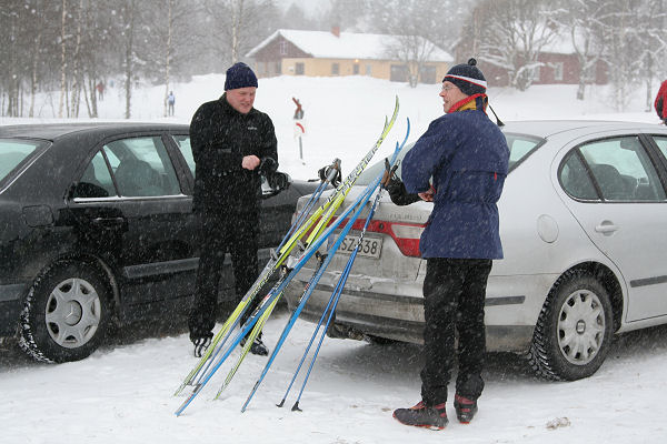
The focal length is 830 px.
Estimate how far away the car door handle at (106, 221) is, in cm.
540.6
